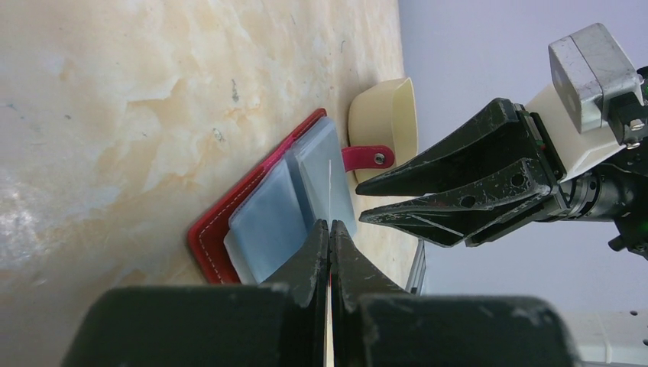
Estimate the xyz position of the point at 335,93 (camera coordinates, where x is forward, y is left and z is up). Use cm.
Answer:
(28.8, -0.6, 7.8)

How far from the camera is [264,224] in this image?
154 millimetres

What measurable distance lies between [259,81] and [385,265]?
0.326m

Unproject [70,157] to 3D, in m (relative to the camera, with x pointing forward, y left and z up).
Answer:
(0.088, 0.070, 0.007)

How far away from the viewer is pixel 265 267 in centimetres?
15.1

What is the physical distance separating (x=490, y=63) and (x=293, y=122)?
0.640 m

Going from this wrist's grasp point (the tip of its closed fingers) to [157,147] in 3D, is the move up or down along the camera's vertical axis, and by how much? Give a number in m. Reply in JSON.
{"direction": "up", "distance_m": 0.032}

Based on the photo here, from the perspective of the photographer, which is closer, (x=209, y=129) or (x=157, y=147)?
(x=157, y=147)

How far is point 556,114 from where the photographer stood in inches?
7.92

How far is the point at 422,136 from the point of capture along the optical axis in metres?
0.775

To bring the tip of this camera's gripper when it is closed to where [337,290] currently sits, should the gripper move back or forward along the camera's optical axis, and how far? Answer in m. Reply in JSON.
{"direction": "back", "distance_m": 0.074}

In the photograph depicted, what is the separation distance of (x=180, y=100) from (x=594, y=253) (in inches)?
33.93

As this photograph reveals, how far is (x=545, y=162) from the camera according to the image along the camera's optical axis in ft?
0.638

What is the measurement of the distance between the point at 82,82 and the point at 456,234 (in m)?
0.237

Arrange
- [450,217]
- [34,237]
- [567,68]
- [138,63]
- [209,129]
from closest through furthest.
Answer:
[34,237], [138,63], [209,129], [567,68], [450,217]

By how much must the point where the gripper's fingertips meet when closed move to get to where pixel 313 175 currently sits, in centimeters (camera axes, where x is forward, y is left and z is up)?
(5.0, 0.9, 2.4)

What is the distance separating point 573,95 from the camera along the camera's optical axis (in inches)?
6.58

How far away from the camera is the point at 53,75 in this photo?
0.280 feet

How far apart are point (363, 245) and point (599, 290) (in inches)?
26.63

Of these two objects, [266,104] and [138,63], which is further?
[266,104]

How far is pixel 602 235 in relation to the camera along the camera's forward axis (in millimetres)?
684

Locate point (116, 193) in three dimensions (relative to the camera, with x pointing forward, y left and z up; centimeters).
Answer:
(10.0, 6.5, -0.3)

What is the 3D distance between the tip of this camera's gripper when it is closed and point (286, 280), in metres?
0.070

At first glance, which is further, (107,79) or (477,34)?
(477,34)

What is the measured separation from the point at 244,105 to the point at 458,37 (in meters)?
0.686

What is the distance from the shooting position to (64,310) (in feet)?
0.279

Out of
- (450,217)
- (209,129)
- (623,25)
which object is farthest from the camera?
(623,25)
